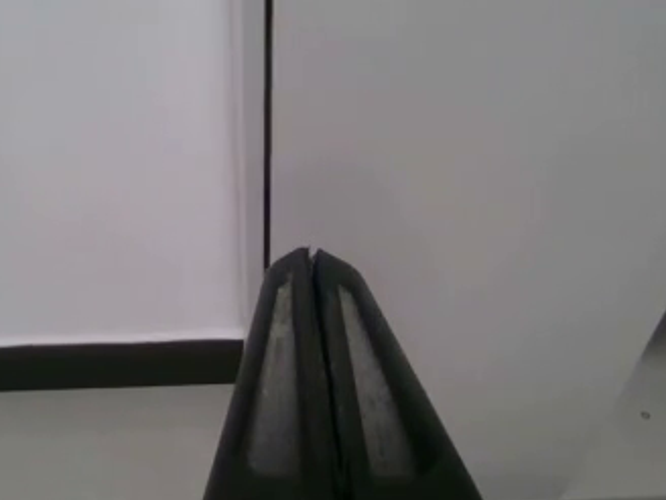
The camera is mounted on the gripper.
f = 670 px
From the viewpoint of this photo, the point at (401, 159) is 0.373 m away.
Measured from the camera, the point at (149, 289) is 0.812 m away.
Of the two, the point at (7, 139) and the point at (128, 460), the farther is the point at (128, 460).
